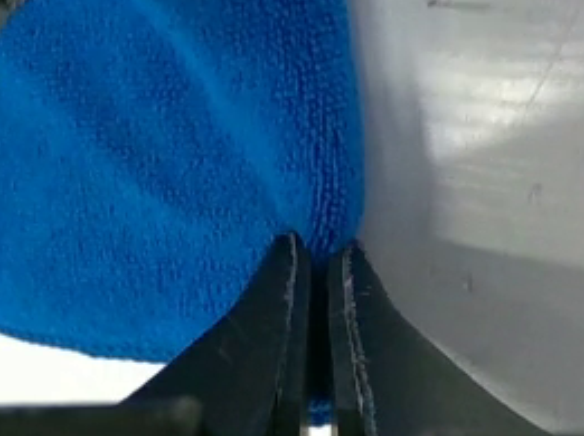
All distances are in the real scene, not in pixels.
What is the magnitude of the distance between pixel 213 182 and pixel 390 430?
0.292 feet

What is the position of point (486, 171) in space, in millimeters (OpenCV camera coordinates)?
(29, -7, 131)

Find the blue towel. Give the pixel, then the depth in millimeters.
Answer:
[155,162], 164 millimeters

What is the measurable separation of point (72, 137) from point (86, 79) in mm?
14

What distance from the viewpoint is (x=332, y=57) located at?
134mm

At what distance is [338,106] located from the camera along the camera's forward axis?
13.6 cm

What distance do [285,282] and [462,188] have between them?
3.3 centimetres

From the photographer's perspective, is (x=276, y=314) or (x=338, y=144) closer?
(x=276, y=314)

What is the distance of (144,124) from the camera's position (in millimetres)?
162

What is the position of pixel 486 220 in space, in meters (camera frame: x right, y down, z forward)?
(0.030, 0.000, 0.134)

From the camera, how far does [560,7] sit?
0.381ft

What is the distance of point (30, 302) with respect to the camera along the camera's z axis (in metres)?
0.20

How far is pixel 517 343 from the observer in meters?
0.14

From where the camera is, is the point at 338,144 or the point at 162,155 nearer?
the point at 338,144

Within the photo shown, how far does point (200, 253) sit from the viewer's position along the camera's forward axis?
16.5 cm

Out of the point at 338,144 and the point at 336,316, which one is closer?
the point at 336,316

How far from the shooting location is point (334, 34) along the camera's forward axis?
133 millimetres
